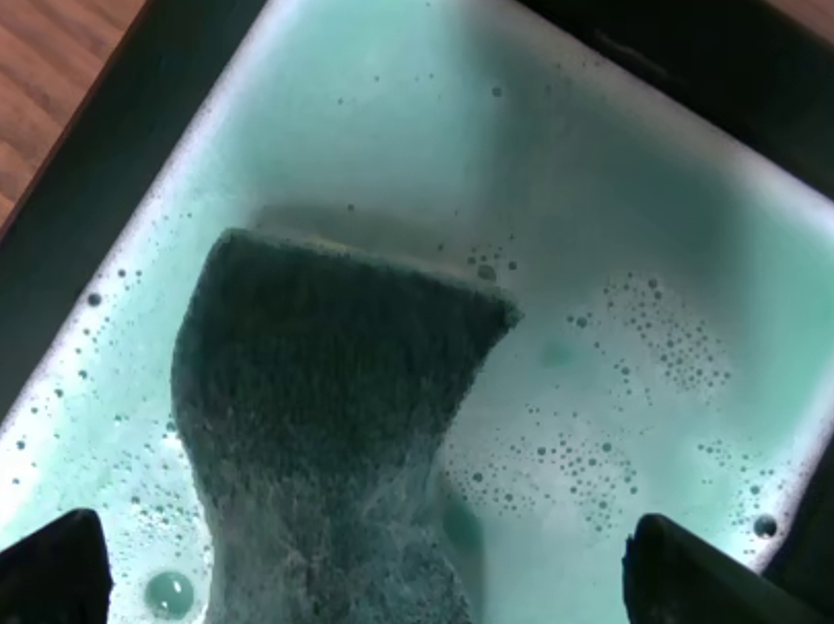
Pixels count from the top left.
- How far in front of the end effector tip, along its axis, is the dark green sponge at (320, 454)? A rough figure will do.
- 3 centimeters
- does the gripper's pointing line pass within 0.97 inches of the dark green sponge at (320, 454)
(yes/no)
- Yes
